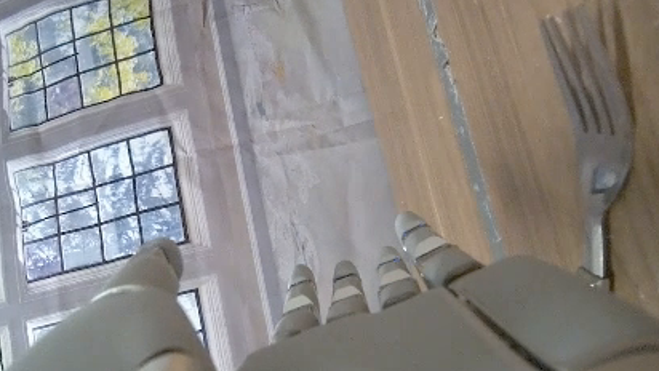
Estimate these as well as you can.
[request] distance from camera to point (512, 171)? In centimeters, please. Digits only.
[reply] 21.1
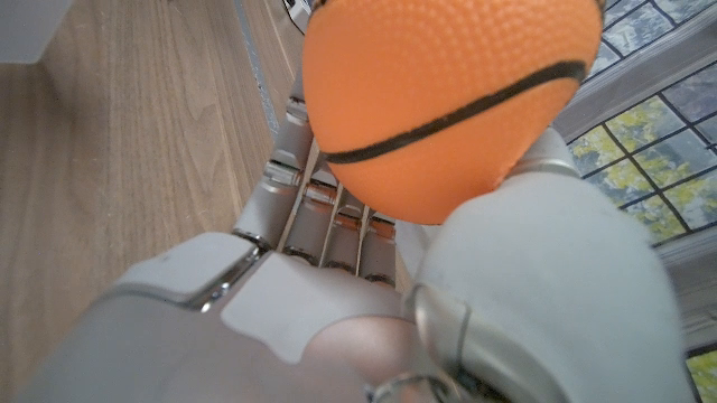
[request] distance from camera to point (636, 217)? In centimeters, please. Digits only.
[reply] 33.0
